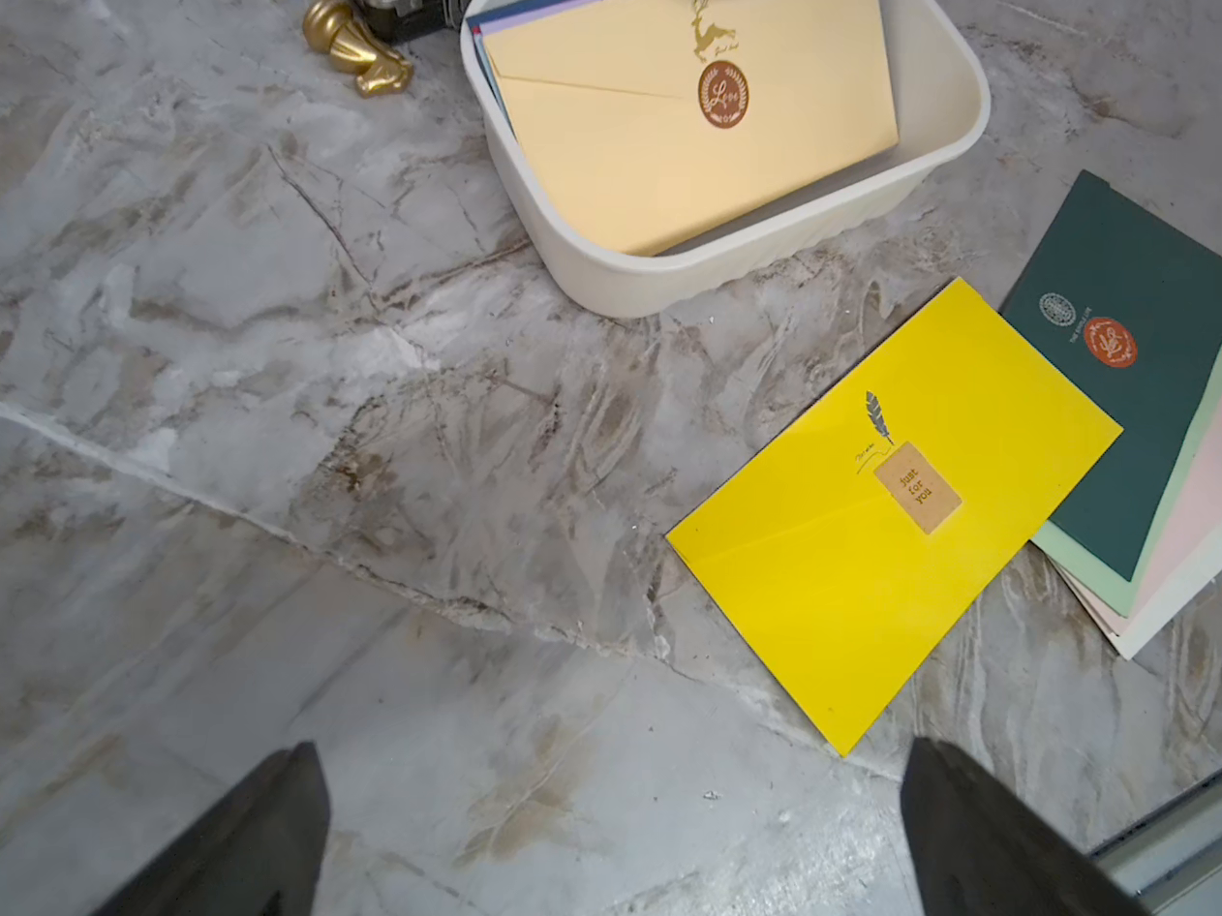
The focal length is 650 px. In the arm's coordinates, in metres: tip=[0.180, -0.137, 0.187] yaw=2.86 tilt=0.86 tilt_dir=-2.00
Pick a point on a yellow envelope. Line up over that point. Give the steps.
Yellow envelope: at (855, 537)
Where the gripper would land: (537, 722)
Error right in the image ≈ 0.143 m
Error up in the image ≈ 0.071 m
Image right, in the arm's axes = (cos(yaw), sin(yaw)) = (cos(2.86), sin(2.86)) = (-0.961, 0.278)
Image up, in the arm's axes = (-sin(yaw), cos(yaw)) = (-0.278, -0.961)
Move = error right · image right + error up · image up = 0.143 · (-0.961, 0.278) + 0.071 · (-0.278, -0.961) = (-0.157, -0.028) m
Goal = tip + move = (0.180, -0.137) + (-0.157, -0.028) = (0.023, -0.165) m
Length of the move = √((-0.157)² + (-0.028)²) = 0.159 m
Lined up already (within 0.02 m)? 0.159 ≥ 0.02, so no
